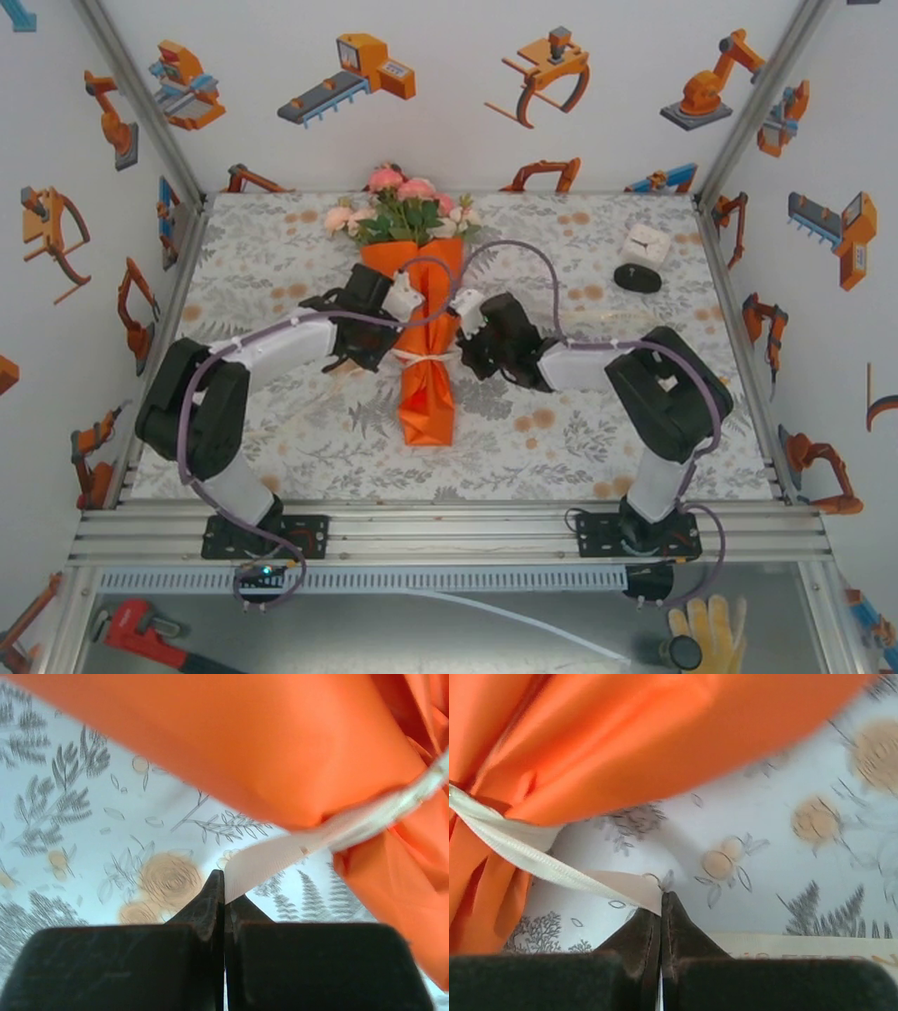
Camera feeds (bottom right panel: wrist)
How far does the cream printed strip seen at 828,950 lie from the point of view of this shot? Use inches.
5.8 in
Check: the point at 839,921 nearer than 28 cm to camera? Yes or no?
yes
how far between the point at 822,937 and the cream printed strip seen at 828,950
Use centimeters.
0.6 cm
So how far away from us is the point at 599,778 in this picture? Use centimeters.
11.2 cm
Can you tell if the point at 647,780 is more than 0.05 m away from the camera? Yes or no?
yes
